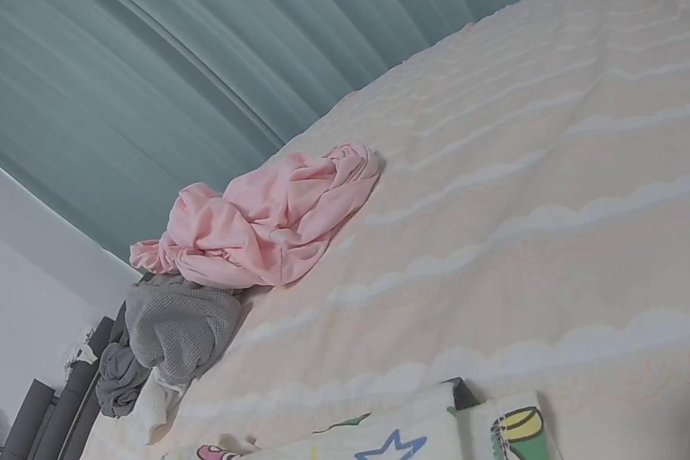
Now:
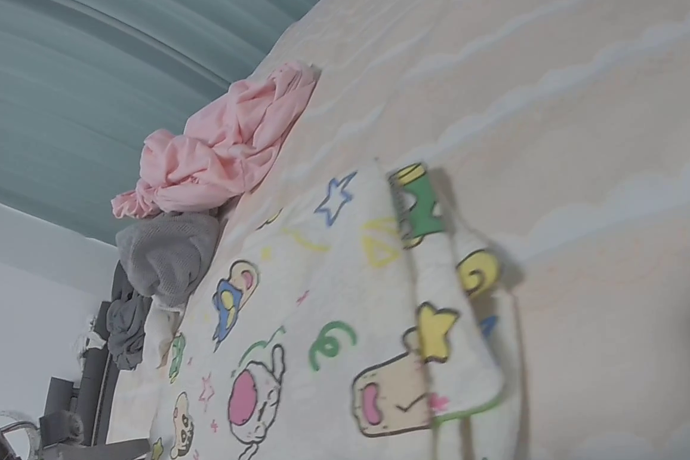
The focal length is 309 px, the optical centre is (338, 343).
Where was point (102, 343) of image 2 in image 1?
[93, 360]
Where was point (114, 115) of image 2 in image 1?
[161, 141]
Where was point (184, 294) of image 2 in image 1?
[188, 376]
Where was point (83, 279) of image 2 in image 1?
[90, 291]
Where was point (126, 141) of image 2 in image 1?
[166, 169]
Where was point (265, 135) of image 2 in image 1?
[314, 225]
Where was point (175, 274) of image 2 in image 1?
[182, 355]
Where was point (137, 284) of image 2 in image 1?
[138, 354]
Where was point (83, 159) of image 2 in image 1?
[120, 175]
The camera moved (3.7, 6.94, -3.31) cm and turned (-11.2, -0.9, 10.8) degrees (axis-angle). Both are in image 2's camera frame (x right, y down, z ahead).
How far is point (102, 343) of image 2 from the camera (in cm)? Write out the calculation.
Match in image 1: (93, 360)
Lens distortion: too large to triangulate
Depth ≈ 190.1 cm
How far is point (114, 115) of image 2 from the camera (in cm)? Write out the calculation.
Match in image 1: (161, 141)
Lens distortion: too large to triangulate
Depth ≈ 112.6 cm
